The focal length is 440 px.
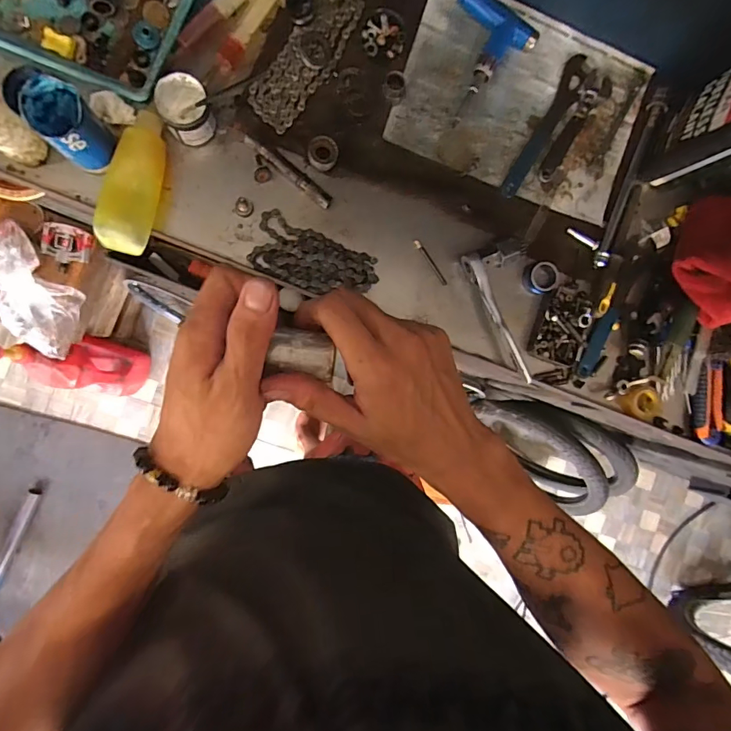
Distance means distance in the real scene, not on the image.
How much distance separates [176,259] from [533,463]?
1304 mm

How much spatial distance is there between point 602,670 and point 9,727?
0.380 meters

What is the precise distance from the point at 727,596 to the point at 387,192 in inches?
73.58

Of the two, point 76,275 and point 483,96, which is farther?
point 76,275

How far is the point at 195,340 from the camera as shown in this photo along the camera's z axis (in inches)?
9.95

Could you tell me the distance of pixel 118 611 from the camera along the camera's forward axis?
0.271 meters

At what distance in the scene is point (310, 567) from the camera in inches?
12.00

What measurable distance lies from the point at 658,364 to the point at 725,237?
0.160 m

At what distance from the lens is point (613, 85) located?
0.551 metres

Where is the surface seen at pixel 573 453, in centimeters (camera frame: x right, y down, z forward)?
(49.8, 21.1, 106.4)

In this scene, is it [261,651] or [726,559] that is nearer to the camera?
[261,651]

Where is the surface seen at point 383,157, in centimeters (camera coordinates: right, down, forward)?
(2.1, -24.7, 52.6)

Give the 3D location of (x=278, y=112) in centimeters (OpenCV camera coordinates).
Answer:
(-10.0, -29.0, 50.9)

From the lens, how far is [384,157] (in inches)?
20.71

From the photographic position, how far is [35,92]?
0.412m

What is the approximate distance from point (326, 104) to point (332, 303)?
1.216ft

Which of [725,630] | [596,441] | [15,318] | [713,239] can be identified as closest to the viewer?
[713,239]

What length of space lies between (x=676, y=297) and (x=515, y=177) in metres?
0.247

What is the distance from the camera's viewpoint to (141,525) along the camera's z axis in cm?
25.4

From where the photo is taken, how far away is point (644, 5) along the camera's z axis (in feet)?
1.727

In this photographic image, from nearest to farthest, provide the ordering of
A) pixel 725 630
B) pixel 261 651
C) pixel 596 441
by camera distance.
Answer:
1. pixel 261 651
2. pixel 596 441
3. pixel 725 630

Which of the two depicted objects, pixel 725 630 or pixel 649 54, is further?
pixel 725 630

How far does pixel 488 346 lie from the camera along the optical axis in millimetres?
561
